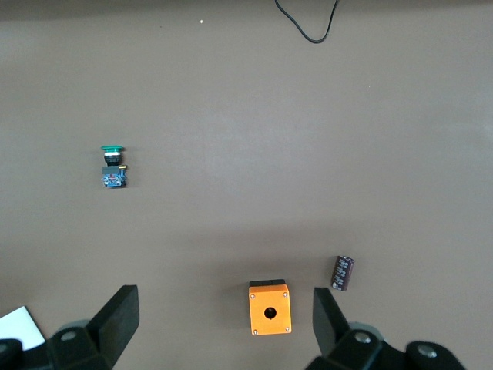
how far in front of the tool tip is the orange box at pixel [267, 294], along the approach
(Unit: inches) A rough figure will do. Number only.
14

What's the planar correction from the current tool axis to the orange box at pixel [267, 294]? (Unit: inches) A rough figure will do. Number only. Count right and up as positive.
2, -7

